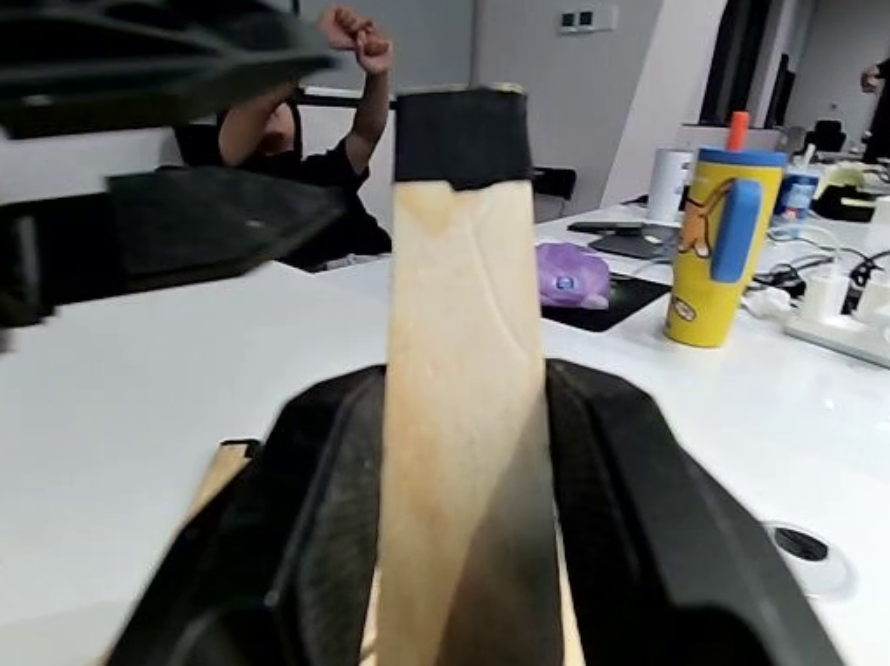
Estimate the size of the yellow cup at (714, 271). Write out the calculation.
Physical span ≈ 19.9 cm
Edges: (697, 344), (744, 152)
Apparent span = √((744 − 697)² + (344 − 152)²) = 198 px
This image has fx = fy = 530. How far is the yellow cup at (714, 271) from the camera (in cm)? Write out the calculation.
Depth = focal length × physical span ÷ apparent span = 530 × 19.9 ÷ 198 = 53.3 cm
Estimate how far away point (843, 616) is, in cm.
26.7
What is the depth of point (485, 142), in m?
0.101
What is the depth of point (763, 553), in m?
0.055
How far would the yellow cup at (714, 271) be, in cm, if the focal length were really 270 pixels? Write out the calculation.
Depth = focal length × physical span ÷ apparent span = 270 × 19.9 ÷ 198 = 27.1 cm
